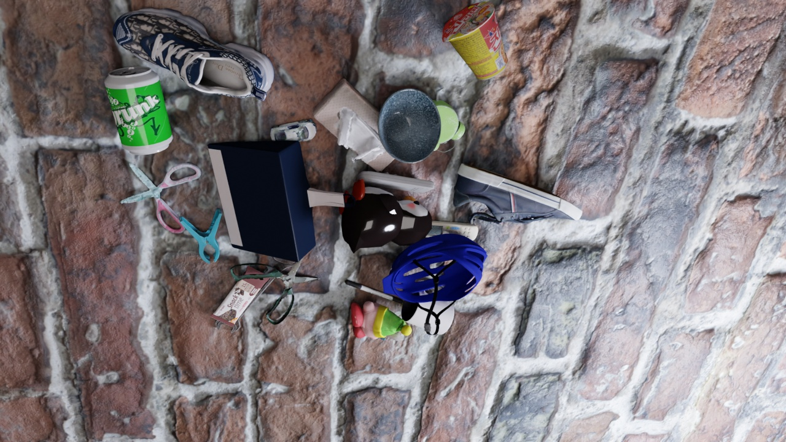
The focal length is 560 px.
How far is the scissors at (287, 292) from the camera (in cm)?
123.6
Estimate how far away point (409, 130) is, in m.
1.032
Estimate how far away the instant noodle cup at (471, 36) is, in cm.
103.5
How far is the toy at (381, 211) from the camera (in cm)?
115.3
